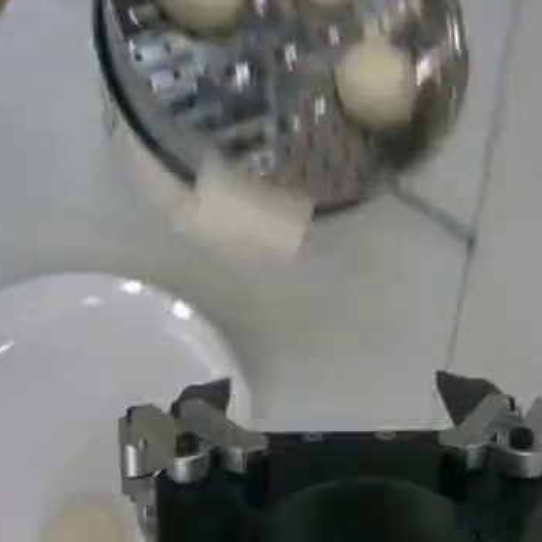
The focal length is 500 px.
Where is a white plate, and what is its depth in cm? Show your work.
Location: (74, 345)
Endpoints: (59, 276), (59, 505)
Size in pixels = 505 − 276 = 229 px
True size ≈ 20.4 cm
Depth = focal length × true size ÷ size in pixels = 500 × 20.4 ÷ 229 = 44.5 cm
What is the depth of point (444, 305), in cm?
64.9
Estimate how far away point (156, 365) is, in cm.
48.8
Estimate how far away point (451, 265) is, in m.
0.665
